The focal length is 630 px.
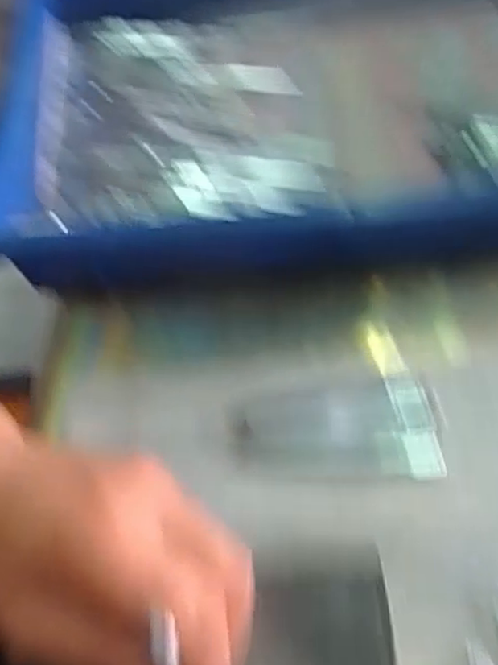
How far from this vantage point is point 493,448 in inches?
13.24

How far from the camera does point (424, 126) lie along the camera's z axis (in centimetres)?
43.8

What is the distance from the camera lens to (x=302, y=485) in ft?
1.114

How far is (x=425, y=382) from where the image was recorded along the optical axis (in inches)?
14.12

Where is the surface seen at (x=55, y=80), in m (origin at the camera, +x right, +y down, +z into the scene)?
(-0.157, -0.207, 0.492)

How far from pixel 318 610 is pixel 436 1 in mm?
468

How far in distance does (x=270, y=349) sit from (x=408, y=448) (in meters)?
0.094

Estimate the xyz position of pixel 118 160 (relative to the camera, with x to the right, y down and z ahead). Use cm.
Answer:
(-9.5, -12.7, 44.7)

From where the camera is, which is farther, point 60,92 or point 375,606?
point 60,92

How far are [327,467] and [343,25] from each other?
14.46 inches

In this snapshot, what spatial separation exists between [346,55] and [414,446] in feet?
1.064

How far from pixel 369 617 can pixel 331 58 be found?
41.0 centimetres

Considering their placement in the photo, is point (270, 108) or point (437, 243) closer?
point (437, 243)

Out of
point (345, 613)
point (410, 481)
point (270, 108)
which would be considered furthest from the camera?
point (270, 108)

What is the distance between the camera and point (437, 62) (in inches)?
18.34

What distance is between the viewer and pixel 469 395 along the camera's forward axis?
352 mm

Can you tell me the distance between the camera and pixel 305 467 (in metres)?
0.344

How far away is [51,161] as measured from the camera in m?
0.456

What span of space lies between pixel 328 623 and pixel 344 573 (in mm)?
19

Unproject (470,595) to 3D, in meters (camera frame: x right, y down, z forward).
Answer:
(0.101, 0.117, 0.304)

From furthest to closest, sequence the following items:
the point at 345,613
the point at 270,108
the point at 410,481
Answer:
the point at 270,108 → the point at 410,481 → the point at 345,613

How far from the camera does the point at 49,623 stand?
21.8 centimetres

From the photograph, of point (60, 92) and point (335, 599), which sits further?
point (60, 92)
